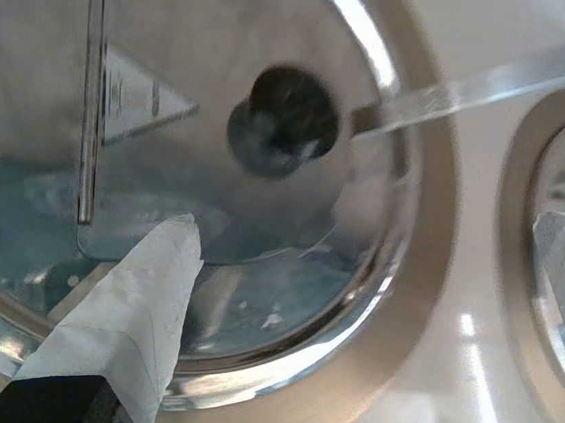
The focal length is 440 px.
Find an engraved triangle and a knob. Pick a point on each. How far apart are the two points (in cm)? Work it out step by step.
Engraved triangle: pixel (139, 101), depth ≈ 19.7 cm
Knob: pixel (285, 120), depth ≈ 19.8 cm
Gap in the image plane ≈ 6.6 cm
Depth gap = 19.8 - 19.7 = 0.1 cm
Distance = √(gap in the image plane² + depth gap²) = √(6.6² + 0.1²) = 6.6 cm
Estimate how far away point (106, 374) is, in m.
0.078
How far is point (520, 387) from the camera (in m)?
0.322
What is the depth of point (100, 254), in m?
0.181
